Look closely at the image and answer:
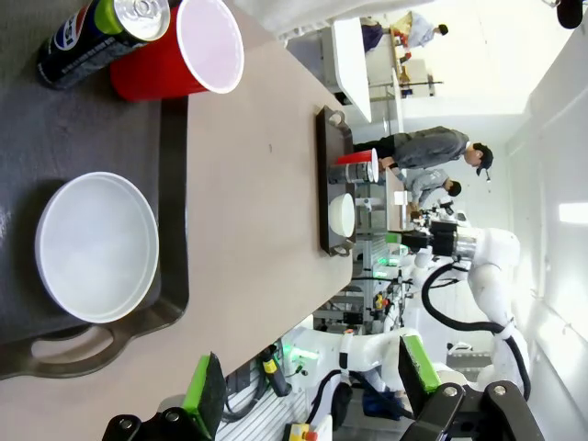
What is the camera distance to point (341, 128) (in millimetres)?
983

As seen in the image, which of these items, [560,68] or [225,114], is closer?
[225,114]

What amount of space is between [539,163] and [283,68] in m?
3.755

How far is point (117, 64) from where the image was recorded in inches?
9.98

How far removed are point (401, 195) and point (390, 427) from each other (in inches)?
85.33

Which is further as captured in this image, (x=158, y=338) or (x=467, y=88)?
(x=467, y=88)

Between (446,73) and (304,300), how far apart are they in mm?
4384

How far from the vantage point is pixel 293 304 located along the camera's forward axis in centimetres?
66.7

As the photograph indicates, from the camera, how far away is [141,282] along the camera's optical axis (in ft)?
0.865

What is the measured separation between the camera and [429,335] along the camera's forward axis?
2.274m

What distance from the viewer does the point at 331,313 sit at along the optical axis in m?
2.754

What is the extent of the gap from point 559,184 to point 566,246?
25.84 inches

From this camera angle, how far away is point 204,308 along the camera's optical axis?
412mm

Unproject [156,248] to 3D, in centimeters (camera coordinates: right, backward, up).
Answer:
(-11.9, -27.3, -2.0)

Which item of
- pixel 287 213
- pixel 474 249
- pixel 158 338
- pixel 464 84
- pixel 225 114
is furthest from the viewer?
pixel 464 84

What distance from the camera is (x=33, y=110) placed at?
0.647ft

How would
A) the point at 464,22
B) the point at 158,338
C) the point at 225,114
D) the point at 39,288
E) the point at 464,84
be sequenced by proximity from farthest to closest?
the point at 464,84, the point at 464,22, the point at 225,114, the point at 158,338, the point at 39,288

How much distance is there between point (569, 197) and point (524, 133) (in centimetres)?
152.2

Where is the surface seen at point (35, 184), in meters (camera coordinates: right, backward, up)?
(-0.204, -0.206, 0.033)

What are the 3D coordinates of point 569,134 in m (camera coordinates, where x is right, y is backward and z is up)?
(2.640, -2.317, 0.873)

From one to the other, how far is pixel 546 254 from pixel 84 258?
3.896 metres

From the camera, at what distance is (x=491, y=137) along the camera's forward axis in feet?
13.524

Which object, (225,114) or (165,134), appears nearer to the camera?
(165,134)
